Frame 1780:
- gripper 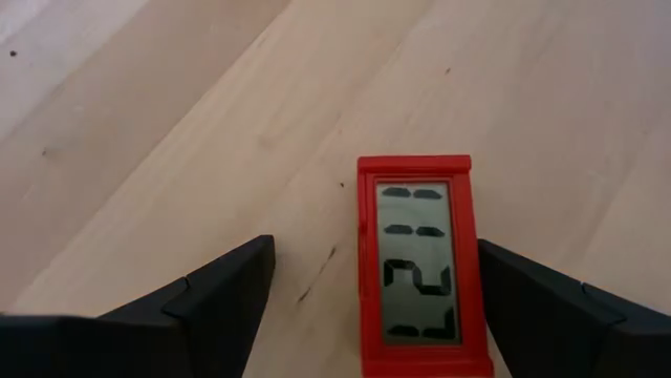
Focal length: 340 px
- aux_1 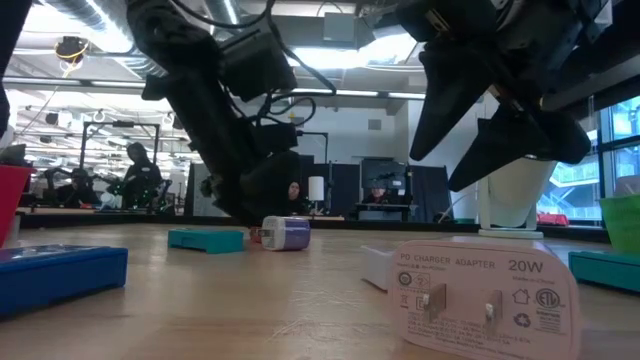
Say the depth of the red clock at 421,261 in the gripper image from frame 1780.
3.8 inches.
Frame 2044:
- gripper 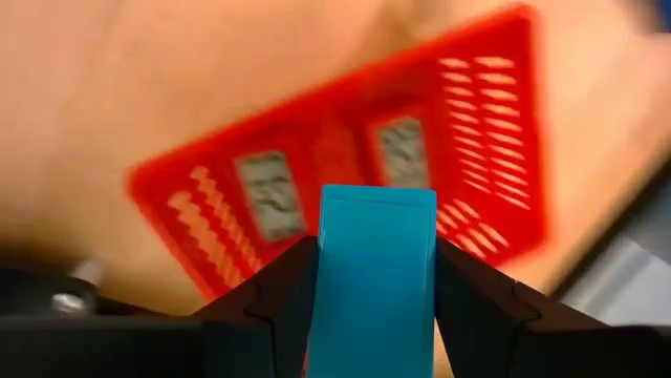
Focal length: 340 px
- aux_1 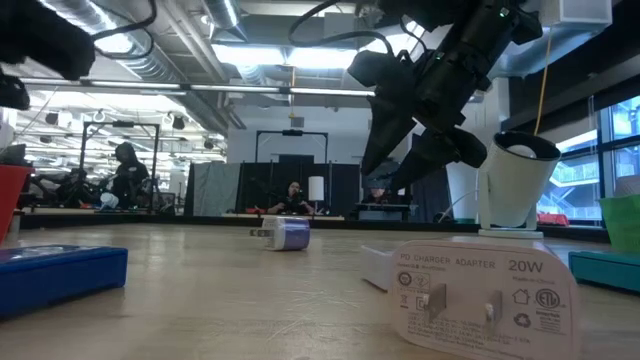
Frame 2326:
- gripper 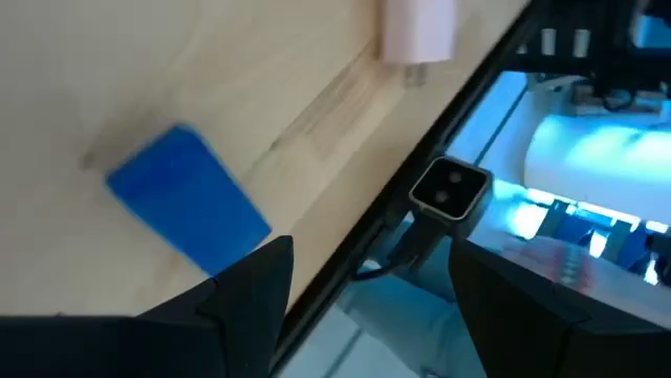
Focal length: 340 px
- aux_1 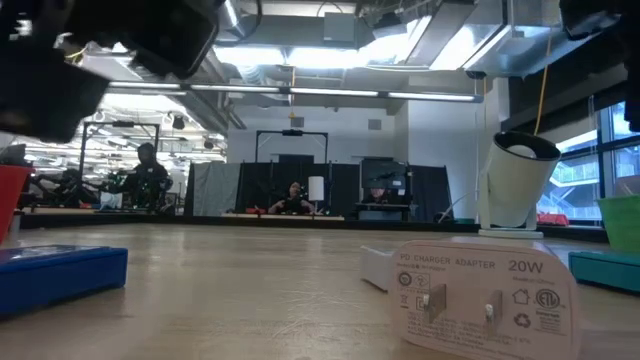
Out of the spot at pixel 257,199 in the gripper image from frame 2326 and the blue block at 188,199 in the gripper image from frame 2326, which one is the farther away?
The spot at pixel 257,199 in the gripper image from frame 2326.
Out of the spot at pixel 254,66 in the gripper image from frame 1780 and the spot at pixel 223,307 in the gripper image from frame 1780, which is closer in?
The spot at pixel 223,307 in the gripper image from frame 1780.
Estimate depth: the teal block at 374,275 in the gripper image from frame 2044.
3.7 inches.
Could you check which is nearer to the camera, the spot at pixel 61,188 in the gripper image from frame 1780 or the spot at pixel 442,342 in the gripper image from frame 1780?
The spot at pixel 442,342 in the gripper image from frame 1780.
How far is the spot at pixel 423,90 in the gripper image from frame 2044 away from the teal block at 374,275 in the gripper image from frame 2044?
4.6 inches.
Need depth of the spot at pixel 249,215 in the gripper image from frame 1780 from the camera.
4.4 inches.
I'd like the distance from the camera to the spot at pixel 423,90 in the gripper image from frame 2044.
6.9 inches.
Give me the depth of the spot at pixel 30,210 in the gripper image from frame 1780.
4.5 inches.
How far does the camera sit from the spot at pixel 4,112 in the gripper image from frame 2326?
3.9 inches.
